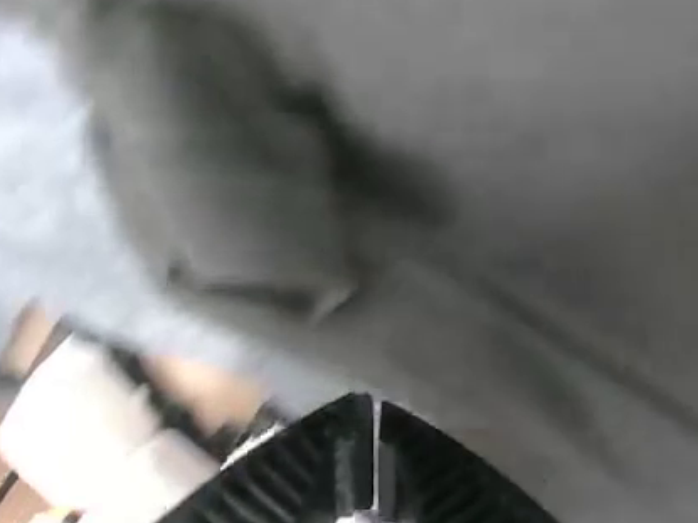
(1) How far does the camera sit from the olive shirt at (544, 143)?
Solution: Roughly 3.8 inches
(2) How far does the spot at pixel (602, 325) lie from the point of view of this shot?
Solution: Roughly 4.4 inches
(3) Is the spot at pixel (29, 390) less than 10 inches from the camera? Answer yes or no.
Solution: Yes
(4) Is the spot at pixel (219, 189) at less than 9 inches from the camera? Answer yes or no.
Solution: Yes
